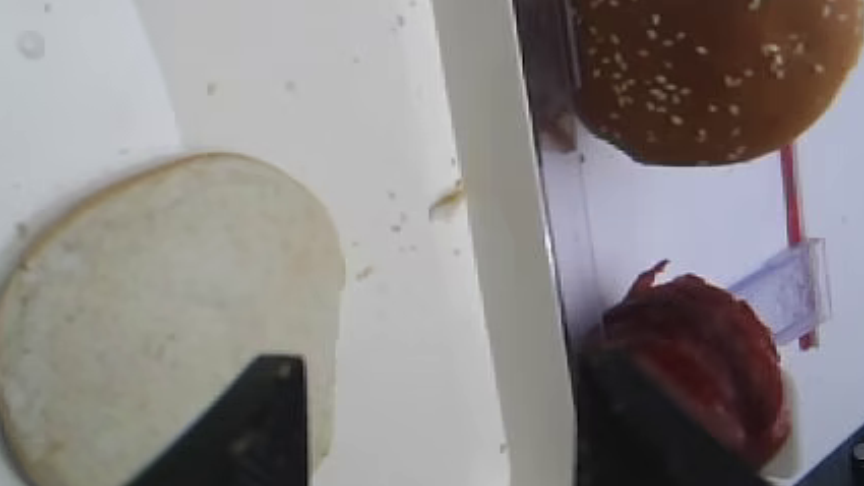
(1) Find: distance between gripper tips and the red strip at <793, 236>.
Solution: The gap is 350 millimetres.
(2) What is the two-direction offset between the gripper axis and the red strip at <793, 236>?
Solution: Go 157 millimetres to the right and 106 millimetres down.
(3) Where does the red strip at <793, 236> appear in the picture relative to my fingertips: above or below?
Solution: The red strip at <793, 236> appears above the fingertips in the picture.
